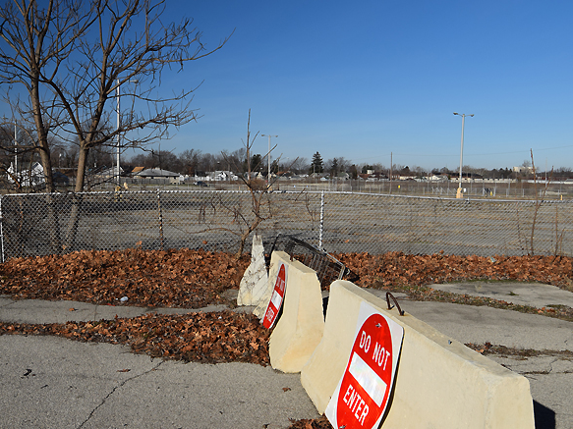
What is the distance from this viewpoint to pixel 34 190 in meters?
10.9

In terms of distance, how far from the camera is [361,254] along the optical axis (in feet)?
33.8

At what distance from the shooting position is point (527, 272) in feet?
31.2

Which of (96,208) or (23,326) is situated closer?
(23,326)

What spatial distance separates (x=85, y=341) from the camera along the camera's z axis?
5.30m

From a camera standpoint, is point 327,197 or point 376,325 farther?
point 327,197

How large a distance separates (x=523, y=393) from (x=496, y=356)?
3.28 metres

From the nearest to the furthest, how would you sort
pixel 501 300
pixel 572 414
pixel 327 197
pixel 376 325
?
pixel 376 325, pixel 572 414, pixel 501 300, pixel 327 197

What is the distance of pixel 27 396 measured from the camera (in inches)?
151

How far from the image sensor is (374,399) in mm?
2976

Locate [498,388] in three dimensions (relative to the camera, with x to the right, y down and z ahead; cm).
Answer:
(98, 81, 213)

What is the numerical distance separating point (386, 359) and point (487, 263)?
8087 mm

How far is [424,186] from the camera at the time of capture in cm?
5774

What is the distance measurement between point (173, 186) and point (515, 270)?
2034 inches

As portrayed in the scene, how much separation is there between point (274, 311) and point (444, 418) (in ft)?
10.4

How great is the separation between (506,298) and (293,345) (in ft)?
15.7

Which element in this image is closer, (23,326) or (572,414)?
(572,414)

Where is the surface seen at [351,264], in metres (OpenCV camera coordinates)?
(1.33, 1.04, 9.30)

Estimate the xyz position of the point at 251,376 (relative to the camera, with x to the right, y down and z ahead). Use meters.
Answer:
(-0.36, 1.63, 4.45)

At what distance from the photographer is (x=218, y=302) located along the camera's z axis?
22.9 feet

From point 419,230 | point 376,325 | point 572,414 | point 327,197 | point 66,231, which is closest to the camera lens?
point 376,325

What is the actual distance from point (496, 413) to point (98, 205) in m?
10.9

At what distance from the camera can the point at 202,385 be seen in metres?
4.20
